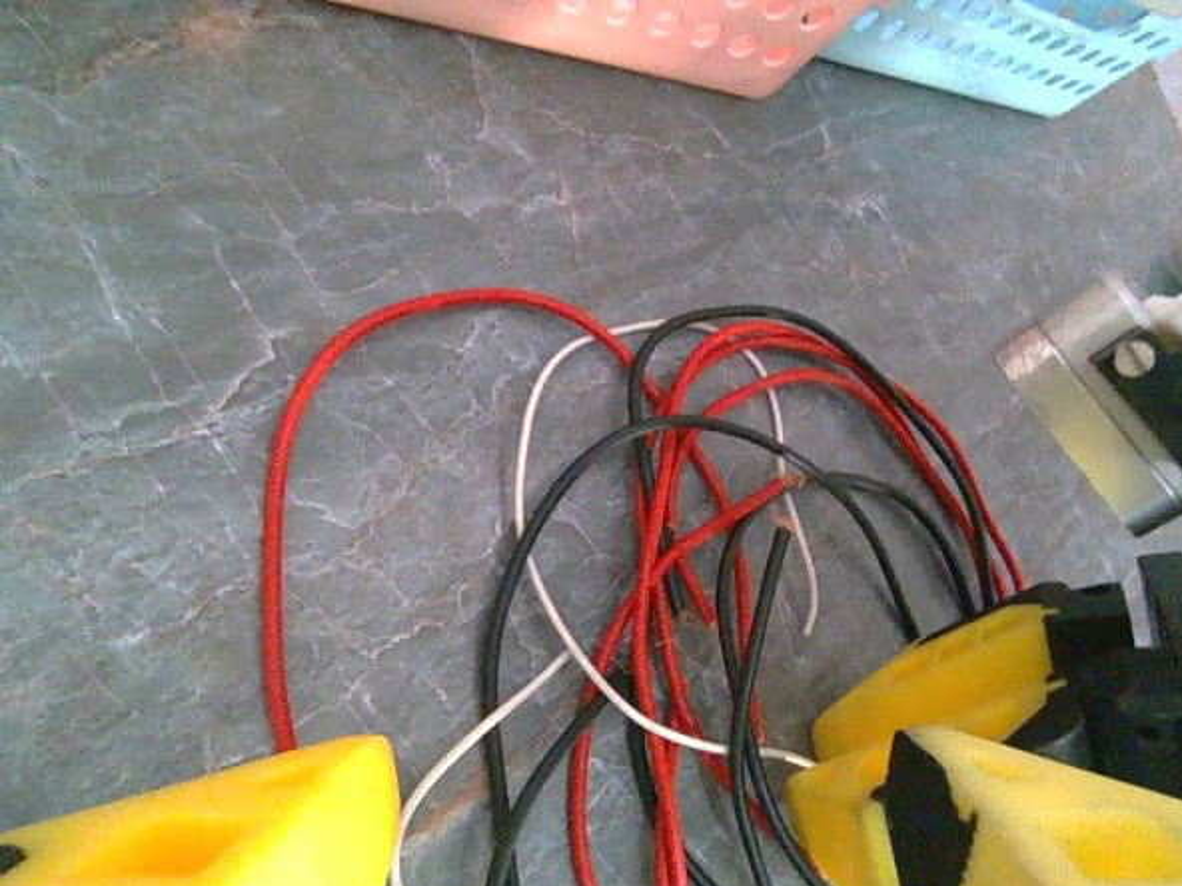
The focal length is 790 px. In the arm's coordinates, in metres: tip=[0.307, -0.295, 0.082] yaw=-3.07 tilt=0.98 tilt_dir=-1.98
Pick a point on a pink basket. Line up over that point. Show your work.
Pink basket: at (739, 48)
Spot straight below the gripper: (438, 778)
Gap right in the image ≈ 0.066 m
Gap up in the image ≈ 0.202 m
Image right, in the arm's axes = (cos(yaw), sin(yaw)) = (cos(-3.07), sin(-3.07)) = (-0.997, -0.072)
Image up, in the arm's axes = (-sin(yaw), cos(yaw)) = (0.072, -0.997)
Move = gap right × image right + gap up × image up = 0.066 × (-0.997, -0.072) + 0.202 × (0.072, -0.997) = (-0.051, -0.206) m
Target = tip + move = (0.307, -0.295) + (-0.051, -0.206) = (0.256, -0.501) m
Length of the move = √((-0.051)² + (-0.206)²) = 0.212 m
Lined up before the move (within 0.02 m)? 0.212 ≥ 0.02, so no
